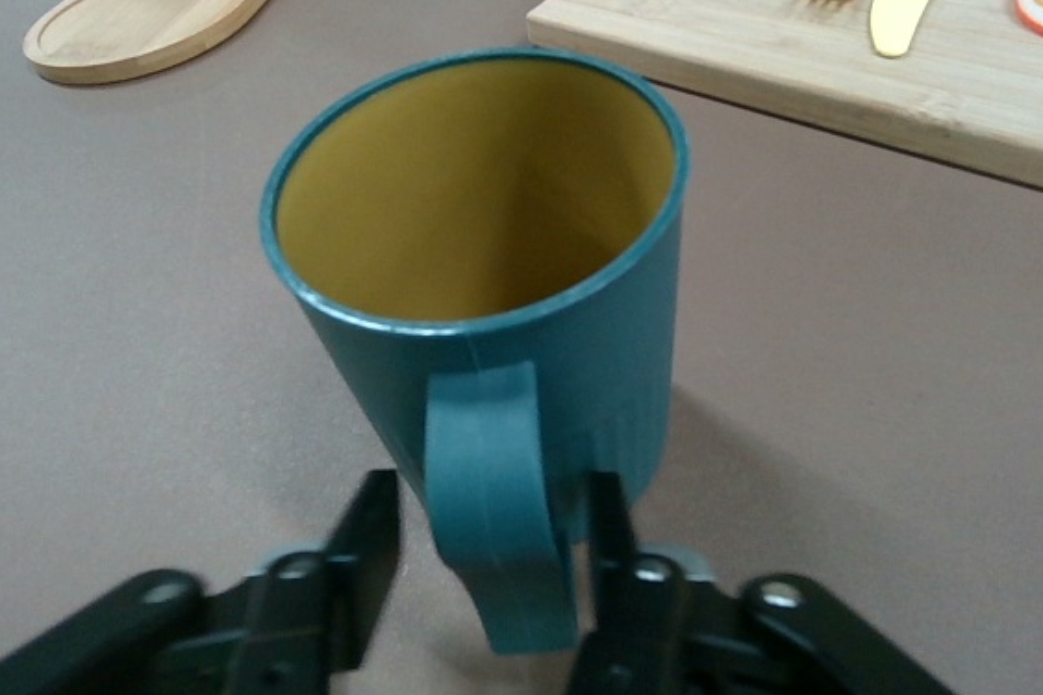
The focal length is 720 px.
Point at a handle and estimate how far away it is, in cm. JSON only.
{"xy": [495, 534], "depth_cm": 10.7}
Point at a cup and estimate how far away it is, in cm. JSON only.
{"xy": [469, 221], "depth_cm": 19.2}
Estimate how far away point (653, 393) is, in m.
0.150
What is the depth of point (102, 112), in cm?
36.7
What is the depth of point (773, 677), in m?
0.101
